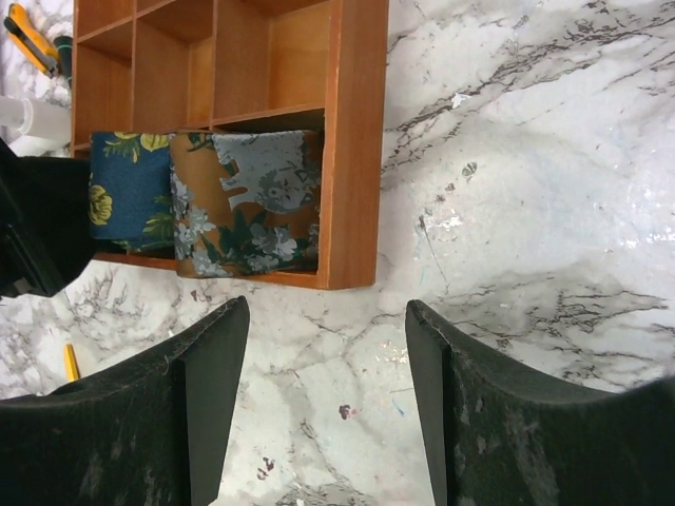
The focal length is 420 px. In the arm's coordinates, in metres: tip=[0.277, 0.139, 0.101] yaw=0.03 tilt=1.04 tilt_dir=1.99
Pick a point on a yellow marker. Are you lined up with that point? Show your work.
Yellow marker: pixel (69, 353)
Going straight down, the gripper lands at: (420, 298)
Gap right in the image ≈ -0.388 m
Gap up in the image ≈ -0.062 m
Image right, in the arm's axes = (cos(yaw), sin(yaw)) = (cos(0.03), sin(0.03)) = (1.000, 0.030)
Image up, in the arm's axes = (-sin(yaw), cos(yaw)) = (-0.030, 1.000)
Move = gap right × image right + gap up × image up = -0.388 × (1.000, 0.030) + (-0.062) × (-0.030, 1.000) = (-0.386, -0.074) m
New position = tip + move = (0.277, 0.139) + (-0.386, -0.074) = (-0.109, 0.065) m
Length of the move = √((-0.386)² + (-0.074)²) = 0.393 m
Lined up (within 0.02 m)? 0.393 ≥ 0.02, so no
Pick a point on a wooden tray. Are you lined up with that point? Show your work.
Wooden tray: pixel (162, 65)
Going straight down, the gripper lands at: (420, 298)
Gap right in the image ≈ -0.181 m
Gap up in the image ≈ 0.170 m
Image right, in the arm's axes = (cos(yaw), sin(yaw)) = (cos(0.03), sin(0.03)) = (1.000, 0.030)
Image up, in the arm's axes = (-sin(yaw), cos(yaw)) = (-0.030, 1.000)
Move = gap right × image right + gap up × image up = -0.181 × (1.000, 0.030) + 0.170 × (-0.030, 1.000) = (-0.186, 0.165) m
New position = tip + move = (0.277, 0.139) + (-0.186, 0.165) = (0.091, 0.304) m
Length of the move = √((-0.186)² + 0.165²) = 0.249 m
Lined up (within 0.02 m)? 0.249 ≥ 0.02, so no
